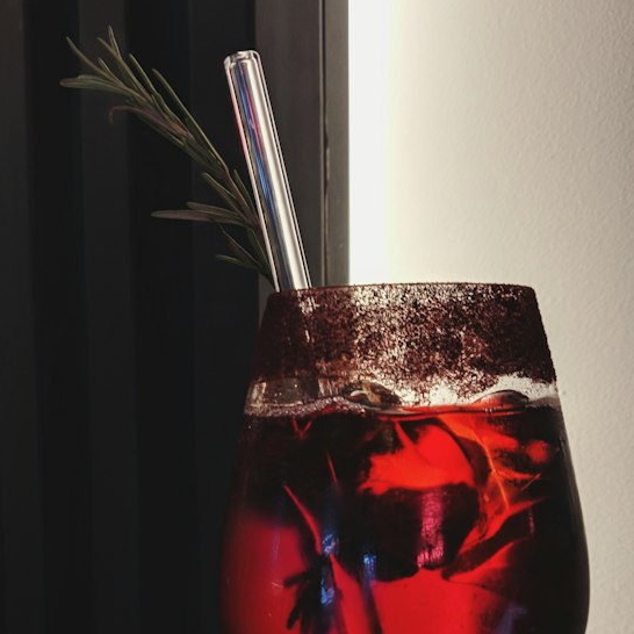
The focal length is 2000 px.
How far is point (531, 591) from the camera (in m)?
0.421
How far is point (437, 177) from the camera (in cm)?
65.2
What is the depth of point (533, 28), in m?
0.613
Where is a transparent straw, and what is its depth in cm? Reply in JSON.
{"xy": [266, 170], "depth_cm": 46.5}
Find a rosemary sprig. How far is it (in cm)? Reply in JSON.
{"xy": [187, 138], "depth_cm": 51.2}
